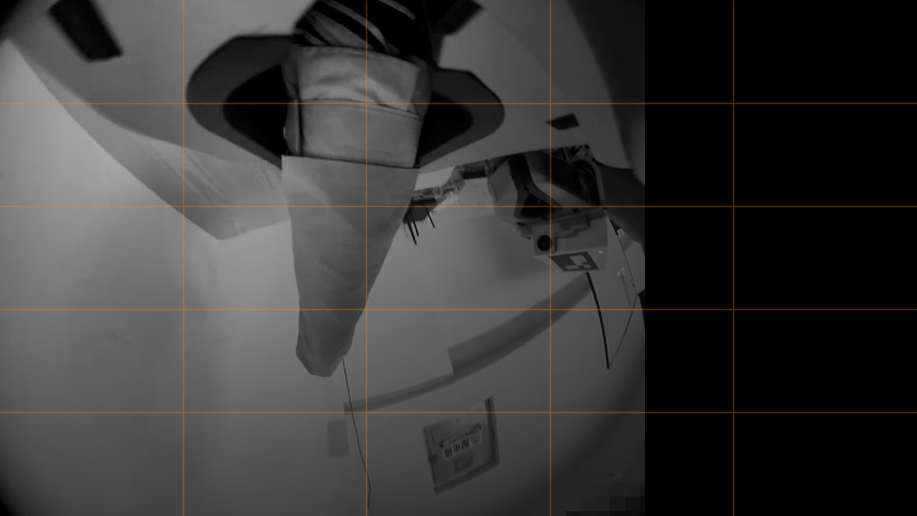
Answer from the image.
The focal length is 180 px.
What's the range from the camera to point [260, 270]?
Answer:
Looks like 24.8 inches.
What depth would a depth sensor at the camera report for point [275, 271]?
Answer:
Its depth is about 29.6 inches.
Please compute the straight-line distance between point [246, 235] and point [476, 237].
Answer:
Roughly 61.3 inches.
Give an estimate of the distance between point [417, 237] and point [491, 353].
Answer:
Looks like 38.5 inches.
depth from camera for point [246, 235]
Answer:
It's about 23.8 inches away.
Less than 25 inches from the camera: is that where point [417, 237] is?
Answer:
no
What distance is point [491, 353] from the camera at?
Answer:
Around 33.5 inches.
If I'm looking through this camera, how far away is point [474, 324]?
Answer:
Roughly 37.6 inches.
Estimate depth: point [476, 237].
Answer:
About 45.3 inches.
